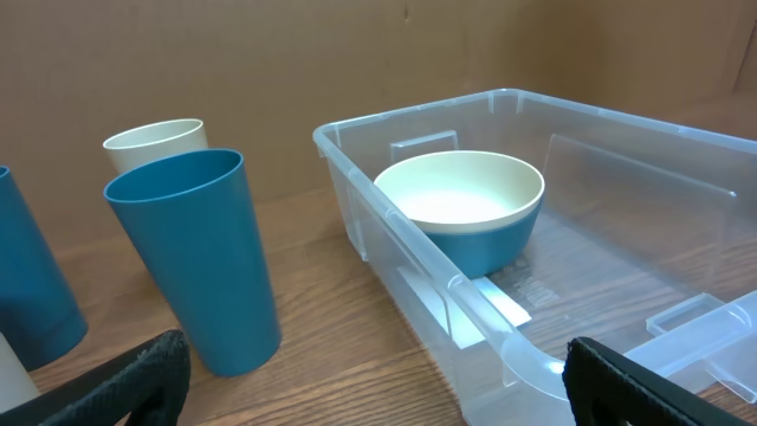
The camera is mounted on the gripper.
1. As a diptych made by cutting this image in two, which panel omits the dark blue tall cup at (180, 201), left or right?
right
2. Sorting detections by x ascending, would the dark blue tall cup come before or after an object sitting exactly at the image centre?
before
